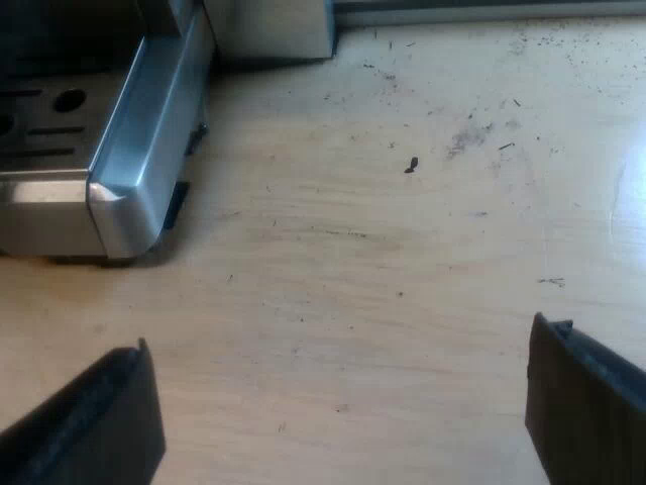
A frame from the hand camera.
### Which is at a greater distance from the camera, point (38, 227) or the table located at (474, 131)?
the table located at (474, 131)

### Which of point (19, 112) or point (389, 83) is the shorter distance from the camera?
point (19, 112)

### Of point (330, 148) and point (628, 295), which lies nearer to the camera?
point (628, 295)

